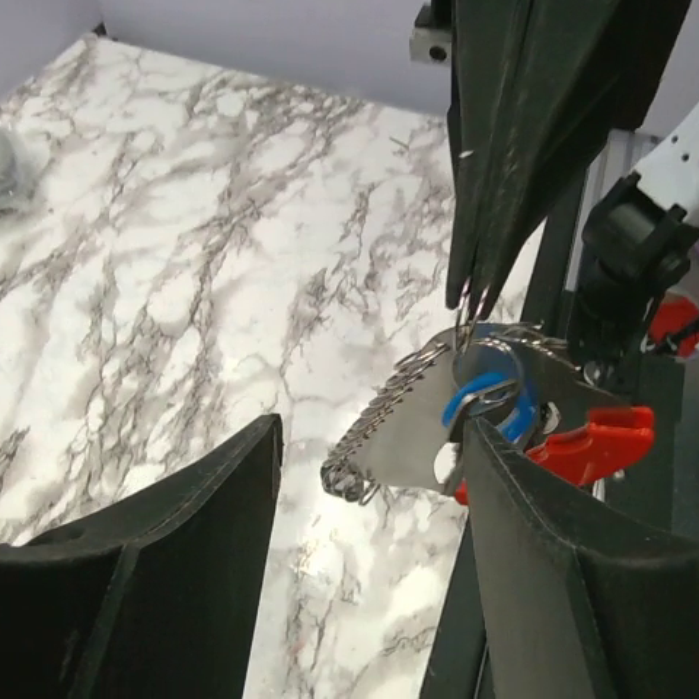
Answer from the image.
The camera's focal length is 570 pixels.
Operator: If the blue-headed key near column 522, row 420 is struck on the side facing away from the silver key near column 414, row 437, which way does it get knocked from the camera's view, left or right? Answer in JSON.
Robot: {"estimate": "left"}
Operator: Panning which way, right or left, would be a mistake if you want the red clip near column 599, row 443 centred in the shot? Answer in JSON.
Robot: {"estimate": "left"}
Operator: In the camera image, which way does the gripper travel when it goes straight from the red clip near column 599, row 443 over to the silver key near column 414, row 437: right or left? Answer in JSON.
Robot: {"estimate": "left"}
